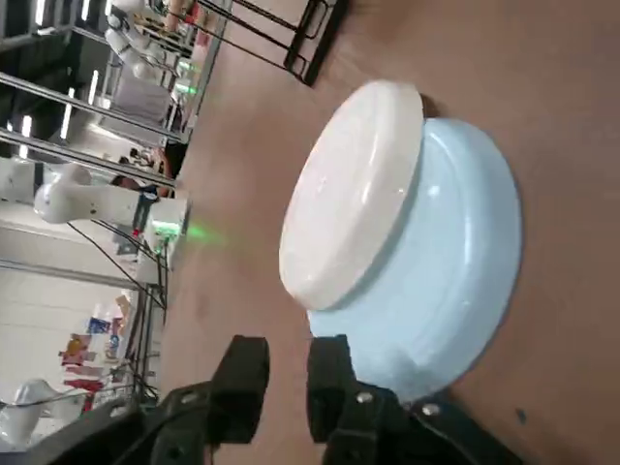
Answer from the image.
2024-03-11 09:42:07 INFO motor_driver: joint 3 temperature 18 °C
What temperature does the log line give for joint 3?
The log line gives 18 °C for joint 3.
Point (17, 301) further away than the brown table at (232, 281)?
yes
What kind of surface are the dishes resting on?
A plain brown tabletop
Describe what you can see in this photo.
A white dish rests partly on top of a light blue plate, with a dark two-fingered gripper in front of them. A black wire rack is near the top edge. In the background are white robot arms, metal posts and bright ceiling lights, and the view is turned on its side.
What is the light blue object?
A round plate
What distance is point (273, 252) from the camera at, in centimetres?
Depth: 44.5 cm.
